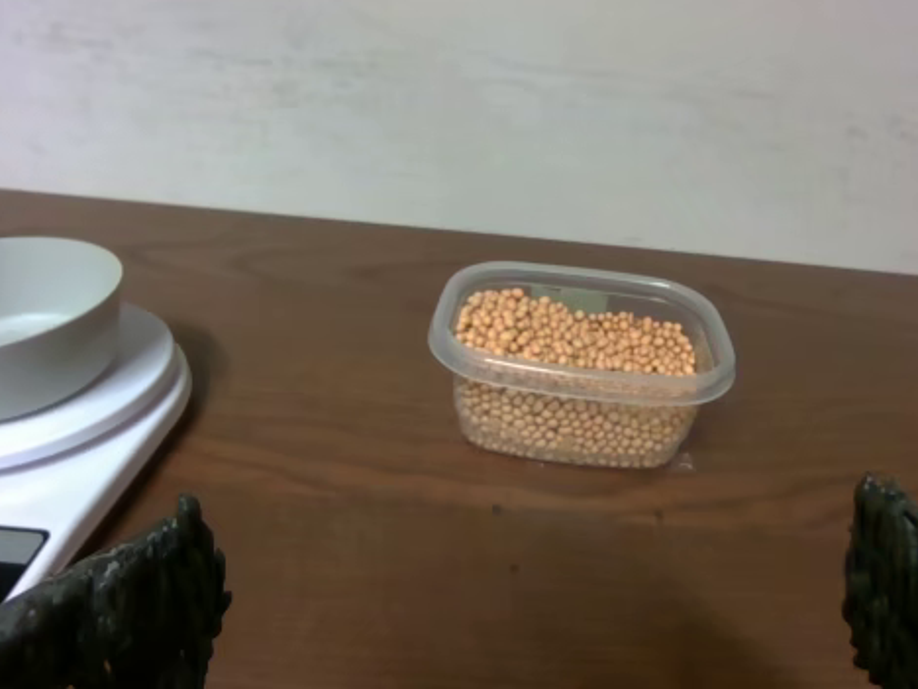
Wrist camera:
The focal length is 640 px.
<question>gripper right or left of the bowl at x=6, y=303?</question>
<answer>Right</answer>
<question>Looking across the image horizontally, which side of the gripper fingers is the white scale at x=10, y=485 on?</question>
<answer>Left</answer>
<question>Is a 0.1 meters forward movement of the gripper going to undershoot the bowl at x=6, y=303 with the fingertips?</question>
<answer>Yes</answer>
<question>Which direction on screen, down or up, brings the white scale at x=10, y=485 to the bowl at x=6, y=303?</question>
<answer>Up</answer>
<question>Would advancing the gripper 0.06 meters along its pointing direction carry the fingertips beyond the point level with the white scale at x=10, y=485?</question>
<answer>No</answer>
